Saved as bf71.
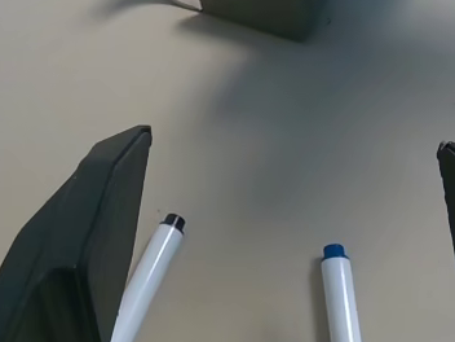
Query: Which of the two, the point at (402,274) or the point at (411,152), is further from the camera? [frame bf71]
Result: point at (411,152)
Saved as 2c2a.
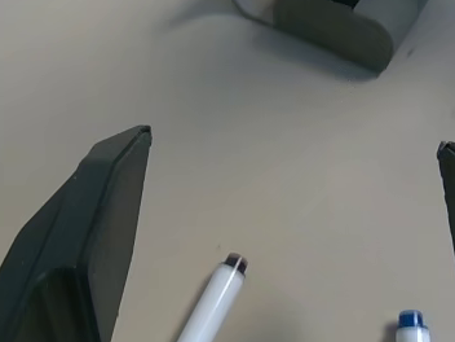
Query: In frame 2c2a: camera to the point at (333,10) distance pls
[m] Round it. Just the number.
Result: 0.21
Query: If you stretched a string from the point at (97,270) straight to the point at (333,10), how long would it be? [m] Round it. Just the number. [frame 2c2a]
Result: 0.17
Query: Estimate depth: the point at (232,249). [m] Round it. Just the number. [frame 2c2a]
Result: 0.19
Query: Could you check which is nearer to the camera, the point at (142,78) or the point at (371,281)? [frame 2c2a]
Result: point at (371,281)
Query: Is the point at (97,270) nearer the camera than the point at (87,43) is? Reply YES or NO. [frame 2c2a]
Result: YES.
